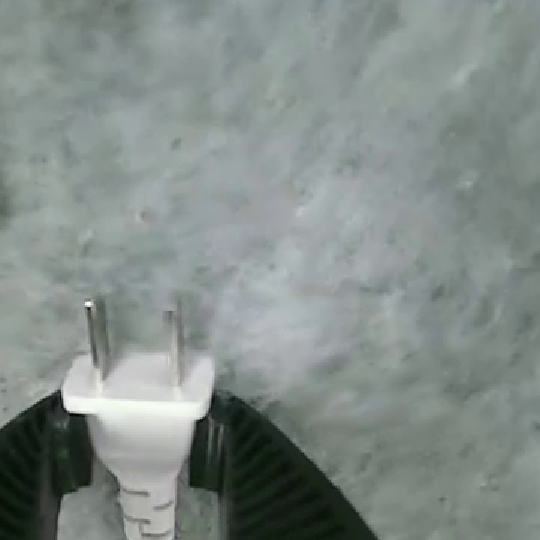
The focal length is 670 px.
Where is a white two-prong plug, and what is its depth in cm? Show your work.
Location: (142, 400)
Edge pixels: (63, 400), (191, 435)
Size in pixels = √((191 - 63)² + (435 - 400)²) = 133 px
Physical size ≈ 2.2 cm
Distance from the camera = focal length × physical size / size in pixels = 670 × 2.2 / 133 = 11.1 cm
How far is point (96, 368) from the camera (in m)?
0.112
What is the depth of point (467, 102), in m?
0.100
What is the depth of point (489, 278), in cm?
11.2
